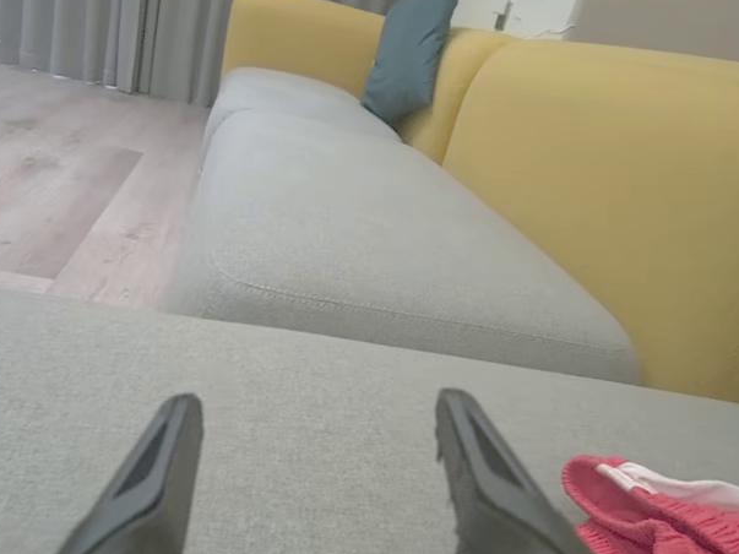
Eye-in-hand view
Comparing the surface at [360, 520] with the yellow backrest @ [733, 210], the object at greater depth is the yellow backrest @ [733, 210].
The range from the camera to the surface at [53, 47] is three hundred thirty-three centimetres.
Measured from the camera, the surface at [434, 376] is forty-four centimetres away.
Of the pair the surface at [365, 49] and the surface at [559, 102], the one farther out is the surface at [365, 49].
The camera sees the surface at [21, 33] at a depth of three hundred twenty-eight centimetres.
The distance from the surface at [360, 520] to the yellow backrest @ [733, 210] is sixty-five centimetres.
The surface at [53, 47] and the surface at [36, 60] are thirteen centimetres apart.
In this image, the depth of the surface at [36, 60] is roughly three hundred thirty-four centimetres.
